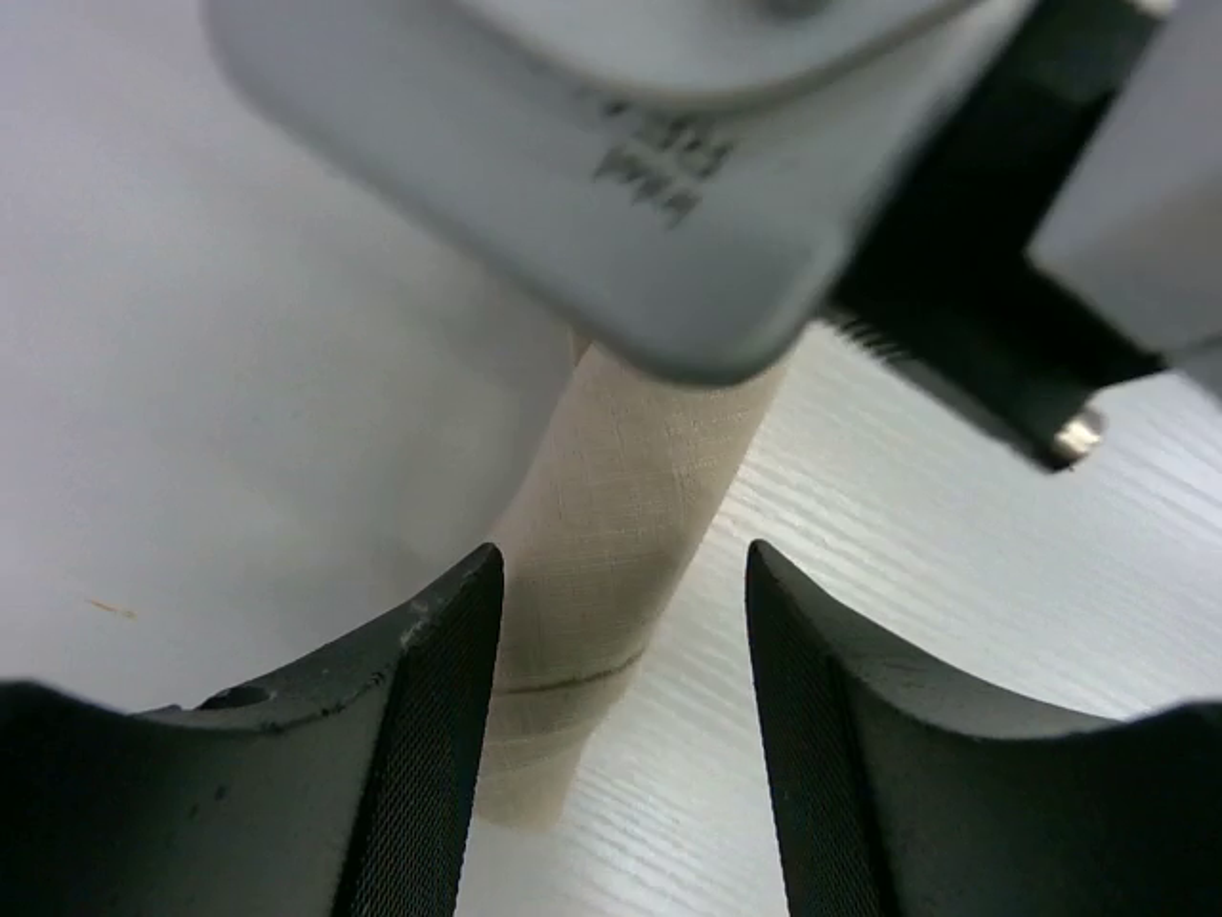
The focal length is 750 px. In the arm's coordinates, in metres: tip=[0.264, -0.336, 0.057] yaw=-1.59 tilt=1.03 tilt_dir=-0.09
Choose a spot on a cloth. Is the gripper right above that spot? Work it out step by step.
Cloth: pixel (638, 459)
Spot straight below the gripper: (606, 556)
Error right in the picture ≈ 0.008 m
Error up in the picture ≈ 0.021 m
Picture right, in the arm's axes = (cos(yaw), sin(yaw)) = (cos(-1.59), sin(-1.59)) = (-0.019, -1.000)
Picture up, in the arm's axes = (-sin(yaw), cos(yaw)) = (1.000, -0.019)
Move = error right × picture right + error up × picture up = 0.008 × (-0.019, -1.000) + 0.021 × (1.000, -0.019) = (0.021, -0.008) m
New position = tip + move = (0.264, -0.336) + (0.021, -0.008) = (0.285, -0.344) m
Length of the move = √(0.021² + (-0.008)²) = 0.022 m
Lined up (within 0.02 m)? 0.022 ≥ 0.02, so no
